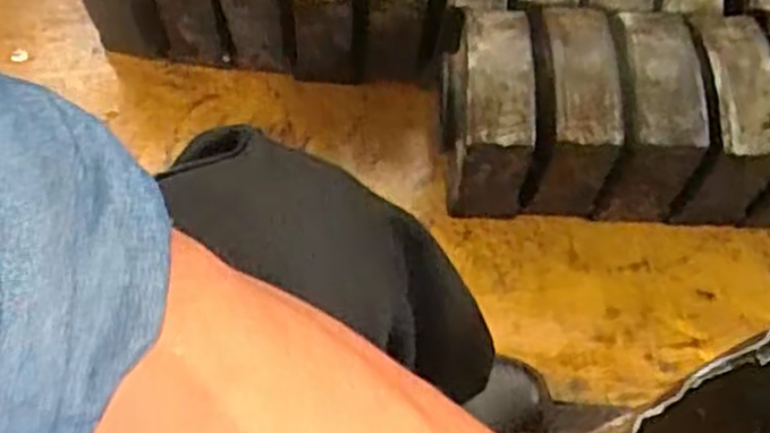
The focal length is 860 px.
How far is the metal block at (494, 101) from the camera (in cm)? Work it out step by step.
Endpoints: (488, 12), (488, 217)
Physical size ≈ 21.0 cm
Size in the image = 217 - 12 = 205 px
Depth = focal length × physical size / size in the image = 860 × 21.0 / 205 = 88.1 cm
